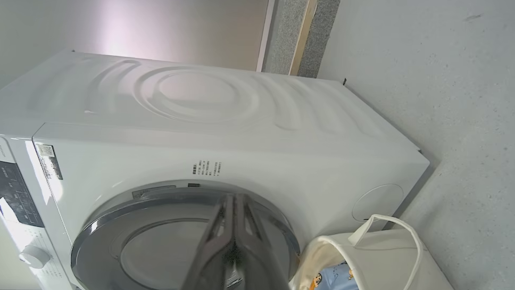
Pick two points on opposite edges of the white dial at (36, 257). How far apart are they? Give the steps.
Real span: about 5.4 cm
Opposite edges: (24, 249), (45, 264)
Span in the image = sqrt((45 - 24)^2 + (264 - 249)^2) = 26 px
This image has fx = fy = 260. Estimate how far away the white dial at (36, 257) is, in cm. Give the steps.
Distance = focal length * real span / span in the image = 260 * 5.4 / 26 = 54.0 cm
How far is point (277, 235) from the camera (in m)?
0.51
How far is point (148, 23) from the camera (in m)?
1.18
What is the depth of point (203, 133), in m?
0.47
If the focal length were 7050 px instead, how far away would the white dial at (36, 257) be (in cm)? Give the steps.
Distance = focal length * real span / span in the image = 7050 * 5.4 / 26 = 1464.2 cm
